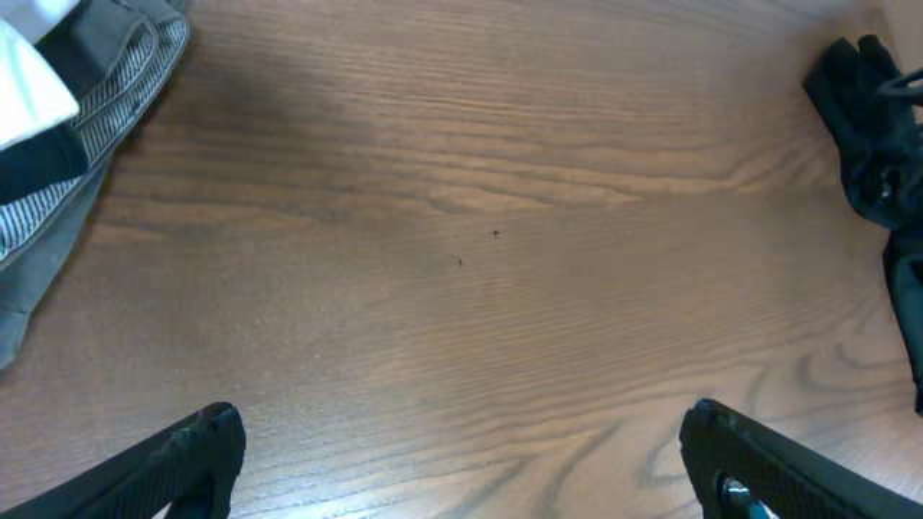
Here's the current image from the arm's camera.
[request] Right or left: which way to slide the gripper toward the white garment near column 36, row 100?
[reply] left
[request] Please give the horizontal and the vertical move that line up the jaws with the dark fabric near column 43, row 160. Use cm. Use signs: + is right and down.
[reply] -16.3, -2.8
[request] if the hand moves 4 centimeters straight ahead, does it still fall short of the dark fabric near column 43, row 160
Return a boolean.
[reply] True
[request] What distance is the white garment near column 36, row 100 from the camera at? Use cm.
[reply] 16.0
